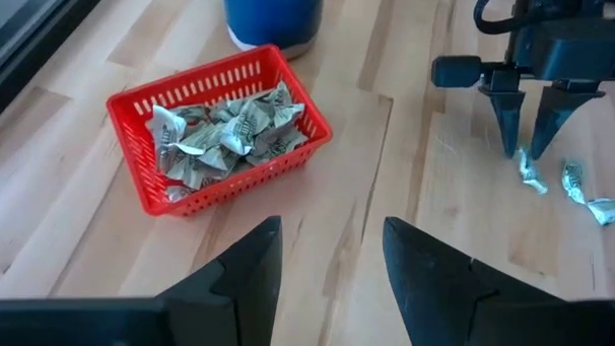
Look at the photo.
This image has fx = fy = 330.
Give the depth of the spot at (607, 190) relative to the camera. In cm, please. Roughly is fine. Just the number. 33
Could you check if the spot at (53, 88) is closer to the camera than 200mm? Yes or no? No.
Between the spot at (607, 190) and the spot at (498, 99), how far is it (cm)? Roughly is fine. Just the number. 16
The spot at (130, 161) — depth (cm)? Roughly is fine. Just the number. 24
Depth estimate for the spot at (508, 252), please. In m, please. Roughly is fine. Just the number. 0.30
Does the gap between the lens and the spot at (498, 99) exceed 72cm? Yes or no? No.
